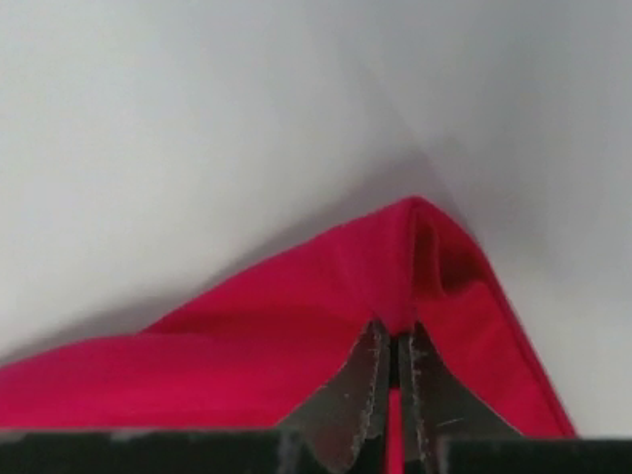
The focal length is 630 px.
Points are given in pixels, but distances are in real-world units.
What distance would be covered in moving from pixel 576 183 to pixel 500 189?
0.078 feet

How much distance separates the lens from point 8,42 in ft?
0.90

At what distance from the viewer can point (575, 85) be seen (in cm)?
16.9

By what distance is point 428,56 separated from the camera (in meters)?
0.19

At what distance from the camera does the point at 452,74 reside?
0.609 feet

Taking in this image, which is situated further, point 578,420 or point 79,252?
point 79,252

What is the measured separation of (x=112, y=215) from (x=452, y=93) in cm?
16.1

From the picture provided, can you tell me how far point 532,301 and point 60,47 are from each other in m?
0.21

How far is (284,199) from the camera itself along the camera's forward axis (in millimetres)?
232

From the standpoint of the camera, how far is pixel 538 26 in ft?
0.55

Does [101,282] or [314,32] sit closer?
[314,32]

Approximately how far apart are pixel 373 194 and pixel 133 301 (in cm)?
13.6

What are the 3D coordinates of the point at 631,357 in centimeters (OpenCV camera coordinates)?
(10.1, 3.9, 18.5)

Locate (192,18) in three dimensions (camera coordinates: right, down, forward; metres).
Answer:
(-0.042, -0.076, 0.225)

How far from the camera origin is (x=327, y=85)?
0.21 metres

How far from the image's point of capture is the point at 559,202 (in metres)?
0.18

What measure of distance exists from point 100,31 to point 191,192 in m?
0.07

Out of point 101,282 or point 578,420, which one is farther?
point 101,282

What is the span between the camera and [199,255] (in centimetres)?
26.3

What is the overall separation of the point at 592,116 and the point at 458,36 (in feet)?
0.15

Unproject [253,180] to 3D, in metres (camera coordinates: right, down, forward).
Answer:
(-0.022, -0.021, 0.236)
